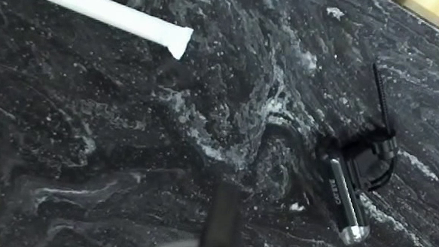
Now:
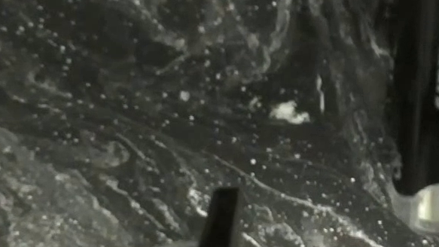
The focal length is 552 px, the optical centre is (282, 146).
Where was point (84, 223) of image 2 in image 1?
out of view
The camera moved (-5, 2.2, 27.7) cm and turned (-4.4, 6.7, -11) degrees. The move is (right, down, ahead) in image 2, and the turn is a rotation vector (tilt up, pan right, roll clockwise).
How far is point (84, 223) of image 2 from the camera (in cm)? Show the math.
Match in image 1: out of view, so can't triangulate
Estimated depth ≈ 21.2 cm
